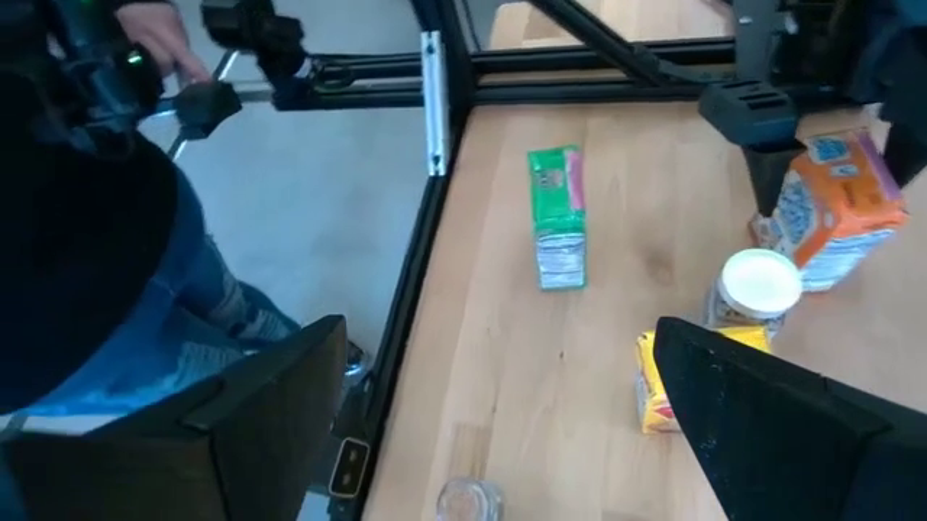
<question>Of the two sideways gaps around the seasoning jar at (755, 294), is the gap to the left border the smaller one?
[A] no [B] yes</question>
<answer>A</answer>
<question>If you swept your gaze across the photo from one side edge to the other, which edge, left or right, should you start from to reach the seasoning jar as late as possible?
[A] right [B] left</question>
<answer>B</answer>
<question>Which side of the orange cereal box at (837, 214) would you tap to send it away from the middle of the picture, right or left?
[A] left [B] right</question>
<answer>A</answer>
